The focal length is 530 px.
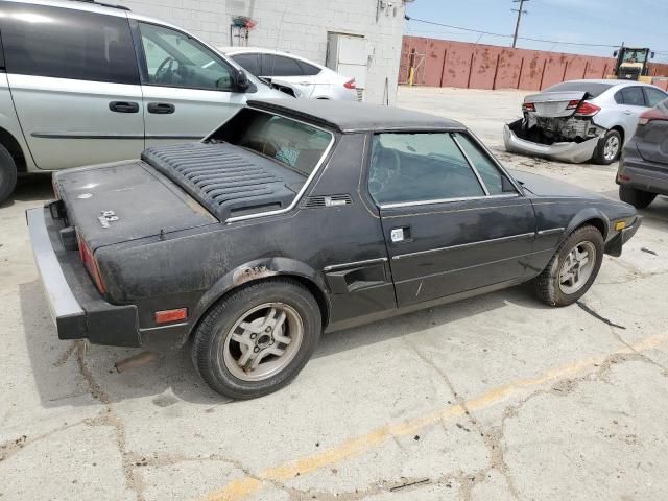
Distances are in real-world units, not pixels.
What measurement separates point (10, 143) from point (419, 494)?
471 centimetres

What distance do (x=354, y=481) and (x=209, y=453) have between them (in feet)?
2.12

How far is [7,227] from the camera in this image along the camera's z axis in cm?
463

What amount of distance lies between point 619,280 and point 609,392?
6.65ft

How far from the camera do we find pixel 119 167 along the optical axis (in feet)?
11.0

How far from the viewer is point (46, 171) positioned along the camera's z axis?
16.9 ft

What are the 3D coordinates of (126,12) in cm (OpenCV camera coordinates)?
(-208, -240, 530)

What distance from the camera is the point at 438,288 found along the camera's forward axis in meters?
3.17

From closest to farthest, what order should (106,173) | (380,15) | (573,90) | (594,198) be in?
(106,173), (594,198), (573,90), (380,15)

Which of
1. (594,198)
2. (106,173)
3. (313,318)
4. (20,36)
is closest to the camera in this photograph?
(313,318)

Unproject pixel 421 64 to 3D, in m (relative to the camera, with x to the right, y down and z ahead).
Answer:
(5.05, -10.79, 30.59)

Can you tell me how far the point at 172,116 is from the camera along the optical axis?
17.8 ft

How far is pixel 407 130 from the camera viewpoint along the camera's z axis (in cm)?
306

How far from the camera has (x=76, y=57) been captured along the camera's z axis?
493cm

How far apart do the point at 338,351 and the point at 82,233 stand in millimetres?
1570

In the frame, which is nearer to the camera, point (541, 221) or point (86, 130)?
point (541, 221)

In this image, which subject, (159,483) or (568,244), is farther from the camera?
(568,244)

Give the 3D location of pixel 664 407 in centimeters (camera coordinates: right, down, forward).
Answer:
(184, 87, 294)

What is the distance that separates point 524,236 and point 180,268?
224 cm

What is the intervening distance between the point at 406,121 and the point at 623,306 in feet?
8.11

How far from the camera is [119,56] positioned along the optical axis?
514 cm

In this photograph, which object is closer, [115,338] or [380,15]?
[115,338]

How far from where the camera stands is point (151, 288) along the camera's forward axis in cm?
225
